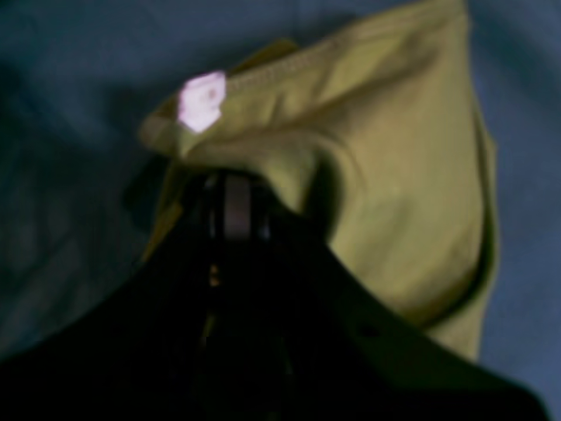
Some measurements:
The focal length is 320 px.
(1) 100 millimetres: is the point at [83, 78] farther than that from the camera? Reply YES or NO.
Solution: YES.
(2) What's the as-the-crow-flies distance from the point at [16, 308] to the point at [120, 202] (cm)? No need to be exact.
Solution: Around 9 centimetres.
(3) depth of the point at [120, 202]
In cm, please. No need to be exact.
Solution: Around 18 centimetres.
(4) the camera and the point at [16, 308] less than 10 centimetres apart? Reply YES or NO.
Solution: NO.
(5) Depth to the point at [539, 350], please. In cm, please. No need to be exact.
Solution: Around 15 centimetres.
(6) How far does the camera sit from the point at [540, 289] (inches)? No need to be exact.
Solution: Around 6 inches.
